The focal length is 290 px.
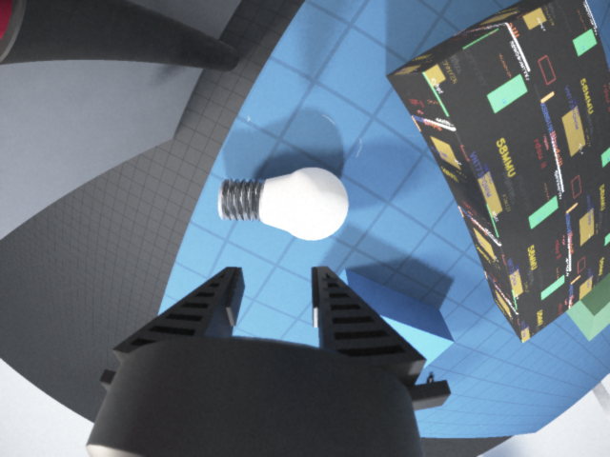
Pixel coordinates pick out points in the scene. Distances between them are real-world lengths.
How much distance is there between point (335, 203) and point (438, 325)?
15.0 cm

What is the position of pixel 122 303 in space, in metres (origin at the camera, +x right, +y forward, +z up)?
(-0.980, 1.289, -0.402)

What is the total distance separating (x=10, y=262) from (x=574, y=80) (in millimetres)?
2451

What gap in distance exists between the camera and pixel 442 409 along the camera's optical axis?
0.346m

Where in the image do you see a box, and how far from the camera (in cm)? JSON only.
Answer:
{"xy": [523, 149], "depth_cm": 11.1}

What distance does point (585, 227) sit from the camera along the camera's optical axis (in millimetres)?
131

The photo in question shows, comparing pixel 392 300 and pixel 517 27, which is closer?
pixel 517 27

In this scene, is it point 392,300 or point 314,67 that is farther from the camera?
point 392,300

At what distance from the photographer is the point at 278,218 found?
0.158 metres

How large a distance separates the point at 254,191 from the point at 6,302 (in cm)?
289.5

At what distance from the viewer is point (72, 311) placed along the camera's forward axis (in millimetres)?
1365

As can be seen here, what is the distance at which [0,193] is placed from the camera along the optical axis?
24.0cm

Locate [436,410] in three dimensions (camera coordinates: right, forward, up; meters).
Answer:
(0.201, 0.346, -0.280)

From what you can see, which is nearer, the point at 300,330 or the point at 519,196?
the point at 519,196

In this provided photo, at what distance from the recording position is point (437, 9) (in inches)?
5.07

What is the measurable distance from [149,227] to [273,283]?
1052mm

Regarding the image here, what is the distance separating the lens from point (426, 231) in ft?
0.662

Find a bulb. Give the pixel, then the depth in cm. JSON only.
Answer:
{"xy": [288, 202], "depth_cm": 15.3}

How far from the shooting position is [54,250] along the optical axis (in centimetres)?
114.7
